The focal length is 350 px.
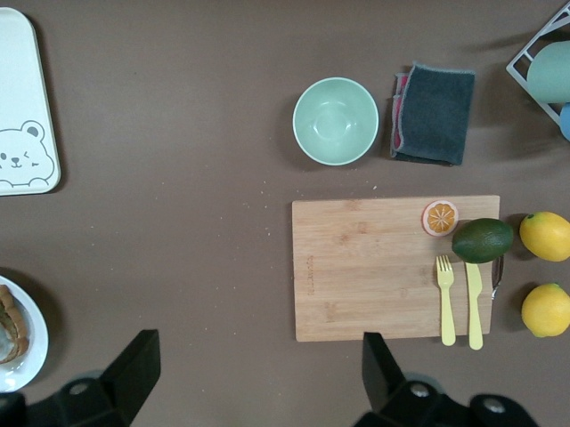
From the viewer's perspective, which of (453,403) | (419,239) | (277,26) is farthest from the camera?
(419,239)

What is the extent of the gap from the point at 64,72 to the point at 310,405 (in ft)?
2.232

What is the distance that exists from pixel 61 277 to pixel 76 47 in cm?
36.7

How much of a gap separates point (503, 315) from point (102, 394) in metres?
0.654

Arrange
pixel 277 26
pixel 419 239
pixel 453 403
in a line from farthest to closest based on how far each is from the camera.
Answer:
pixel 419 239 → pixel 277 26 → pixel 453 403

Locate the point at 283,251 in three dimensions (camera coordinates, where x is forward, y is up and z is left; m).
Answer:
(0.565, -0.059, 0.006)

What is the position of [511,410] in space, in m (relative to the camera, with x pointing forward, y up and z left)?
(0.093, -0.053, -0.061)

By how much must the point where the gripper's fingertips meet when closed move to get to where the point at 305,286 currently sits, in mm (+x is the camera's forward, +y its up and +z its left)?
(397, -56, -40)

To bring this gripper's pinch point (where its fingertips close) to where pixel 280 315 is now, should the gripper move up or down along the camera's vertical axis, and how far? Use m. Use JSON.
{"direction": "down", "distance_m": 0.110}

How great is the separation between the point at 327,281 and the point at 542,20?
1.675 feet

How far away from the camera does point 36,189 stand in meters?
0.541

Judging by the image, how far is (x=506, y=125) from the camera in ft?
1.752

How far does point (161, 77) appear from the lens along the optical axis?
0.519 metres

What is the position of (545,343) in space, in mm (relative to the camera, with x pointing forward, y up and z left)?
(595, -225, -450)

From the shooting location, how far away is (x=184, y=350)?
0.594m

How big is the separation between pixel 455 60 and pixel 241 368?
23.99 inches

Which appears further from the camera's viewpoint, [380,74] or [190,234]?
[190,234]

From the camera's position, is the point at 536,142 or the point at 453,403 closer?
the point at 453,403

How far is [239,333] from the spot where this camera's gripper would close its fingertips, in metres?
0.454

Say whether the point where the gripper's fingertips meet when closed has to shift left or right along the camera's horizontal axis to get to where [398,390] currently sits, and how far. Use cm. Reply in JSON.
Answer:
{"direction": "right", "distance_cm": 4.6}

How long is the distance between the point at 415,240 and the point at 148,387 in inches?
19.11

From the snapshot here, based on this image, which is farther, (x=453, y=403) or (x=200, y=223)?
(x=200, y=223)

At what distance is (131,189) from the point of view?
0.547 meters

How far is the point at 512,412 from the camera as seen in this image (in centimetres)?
9.2

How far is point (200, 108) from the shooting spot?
52.7 centimetres

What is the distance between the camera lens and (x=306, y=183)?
0.547 m

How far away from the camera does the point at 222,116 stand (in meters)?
0.529
